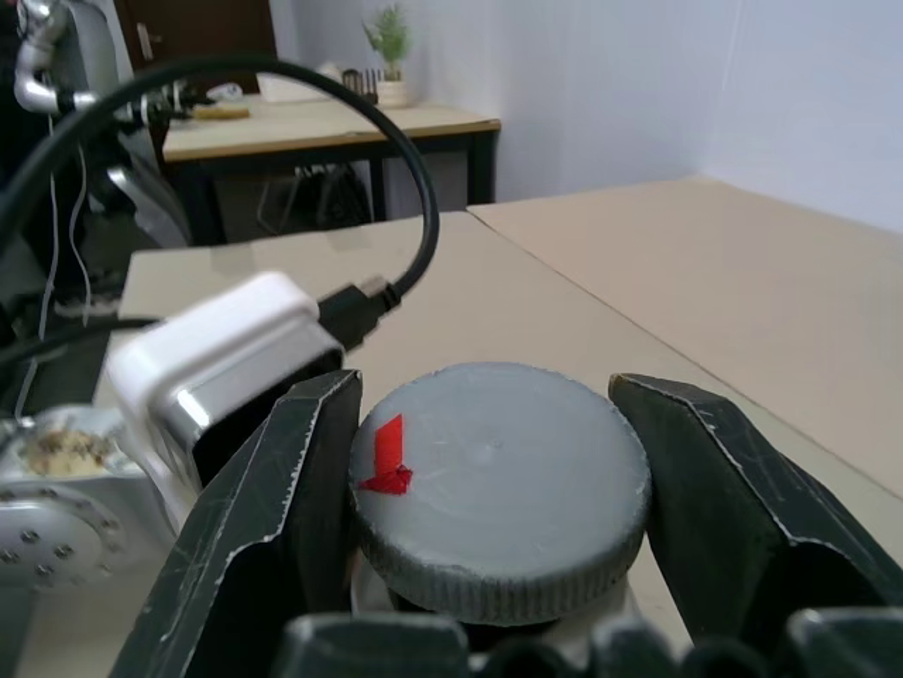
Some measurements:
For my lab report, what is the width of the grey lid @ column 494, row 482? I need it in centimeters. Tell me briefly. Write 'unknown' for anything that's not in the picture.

Somewhere near 4.3cm.

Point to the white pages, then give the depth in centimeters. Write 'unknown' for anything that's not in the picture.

unknown

